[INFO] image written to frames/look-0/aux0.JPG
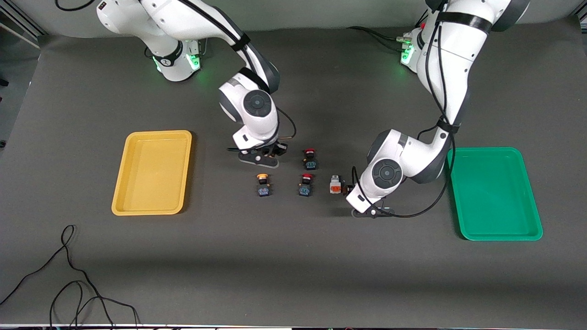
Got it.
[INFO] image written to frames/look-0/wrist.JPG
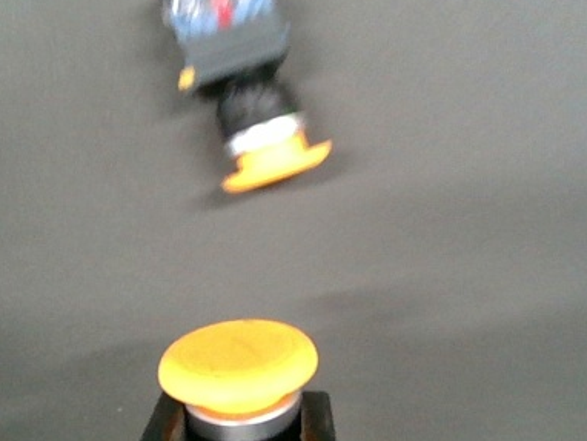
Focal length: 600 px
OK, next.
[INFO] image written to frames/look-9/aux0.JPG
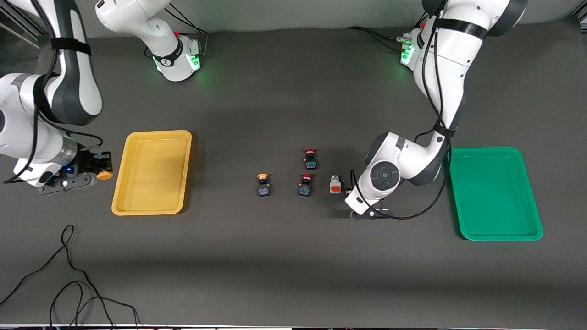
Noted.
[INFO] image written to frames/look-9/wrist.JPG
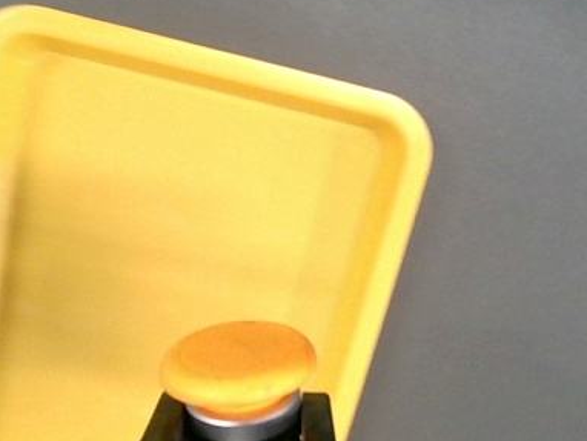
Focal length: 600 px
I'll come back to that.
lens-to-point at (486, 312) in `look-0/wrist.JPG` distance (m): 0.248
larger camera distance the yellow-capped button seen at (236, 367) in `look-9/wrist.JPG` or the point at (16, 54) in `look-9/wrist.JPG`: point at (16, 54) in `look-9/wrist.JPG`
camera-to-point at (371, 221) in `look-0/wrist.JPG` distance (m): 0.237
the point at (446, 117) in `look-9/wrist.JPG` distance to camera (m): 0.374
